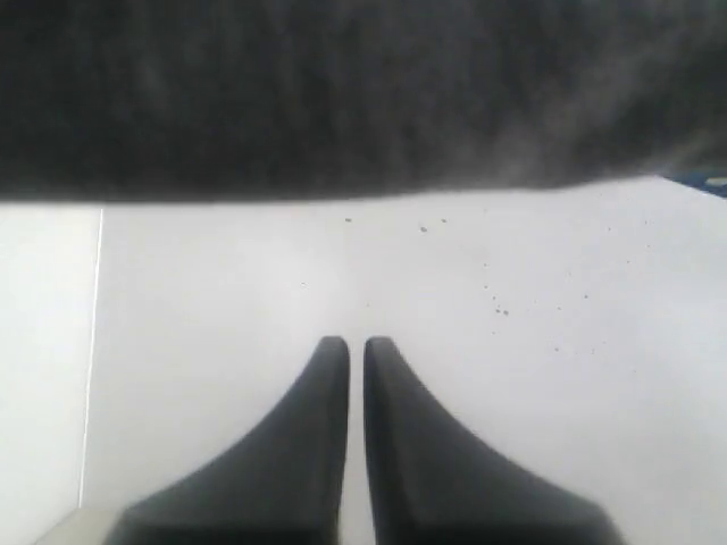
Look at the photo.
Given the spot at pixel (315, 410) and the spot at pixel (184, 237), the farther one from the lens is the spot at pixel (184, 237).
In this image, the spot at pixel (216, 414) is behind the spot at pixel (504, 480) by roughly 63.2 centimeters.
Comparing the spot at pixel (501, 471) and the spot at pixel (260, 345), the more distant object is the spot at pixel (260, 345).
